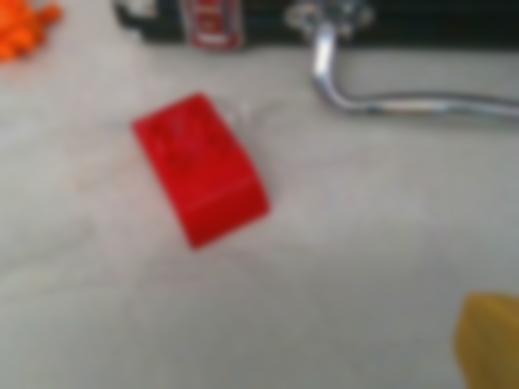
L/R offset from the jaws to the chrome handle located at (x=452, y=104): right by 3.8 inches
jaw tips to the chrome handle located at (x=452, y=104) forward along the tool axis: 4.3 inches
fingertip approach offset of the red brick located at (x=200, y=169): 3.5 inches
